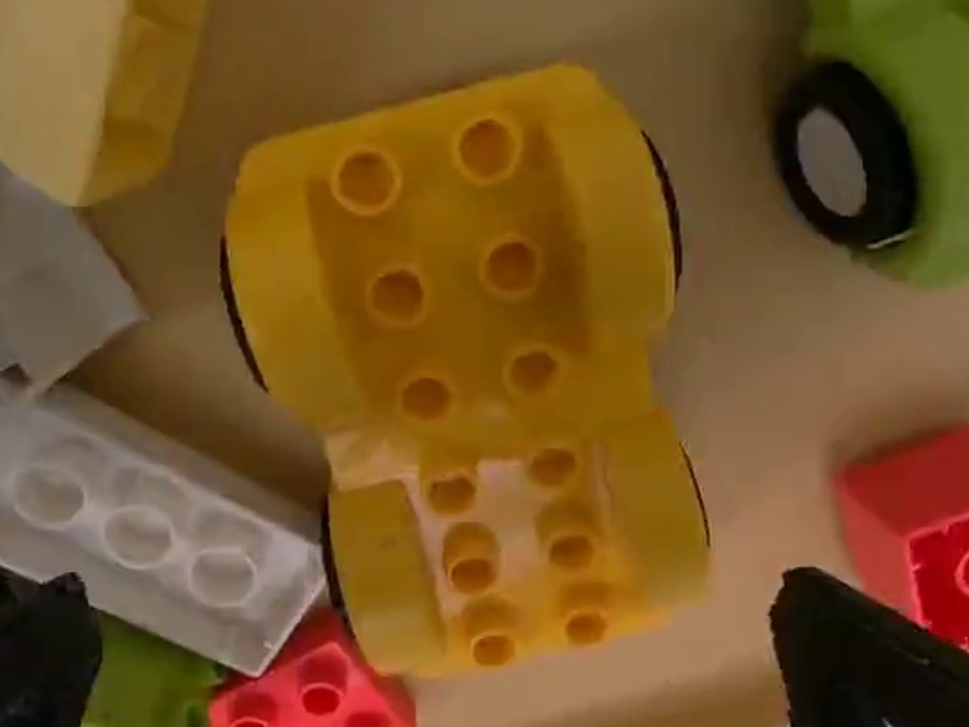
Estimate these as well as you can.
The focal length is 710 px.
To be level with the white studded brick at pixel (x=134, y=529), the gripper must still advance 2.5 centimeters.
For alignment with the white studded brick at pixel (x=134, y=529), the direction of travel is left.
